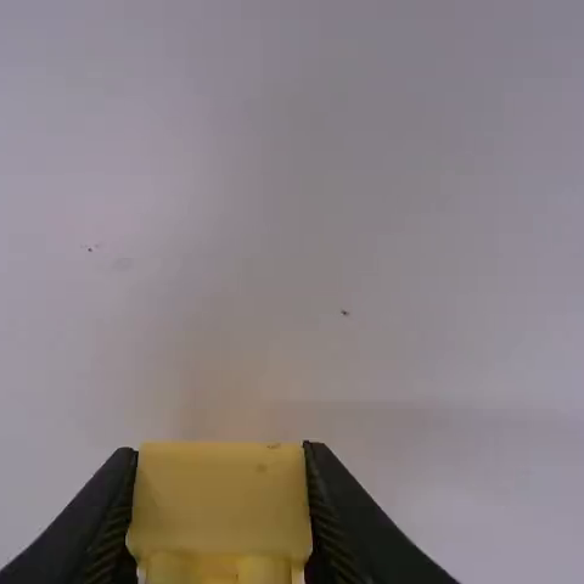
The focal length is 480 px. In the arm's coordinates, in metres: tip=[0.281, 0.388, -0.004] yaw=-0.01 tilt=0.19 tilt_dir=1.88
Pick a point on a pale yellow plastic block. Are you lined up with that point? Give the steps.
Pale yellow plastic block: pixel (219, 500)
Spot straight below the gripper: (226, 472)
Error right in the image ≈ 0.000 m
Error up in the image ≈ 0.002 m
Image right, in the arm's axes = (cos(yaw), sin(yaw)) = (cos(-0.01), sin(-0.01)) = (1.000, -0.010)
Image up, in the arm's axes = (-sin(yaw), cos(yaw)) = (0.010, 1.000)
Move = error right · image right + error up · image up = 0.000 · (1.000, -0.010) + 0.002 · (0.010, 1.000) = (0.000, 0.002) m
New position = tip + move = (0.281, 0.388) + (0.000, 0.002) = (0.281, 0.390) m
Length of the move = √(0.000² + 0.002²) = 0.002 m
Lined up (within 0.02 m)? 0.002 < 0.02, so yes
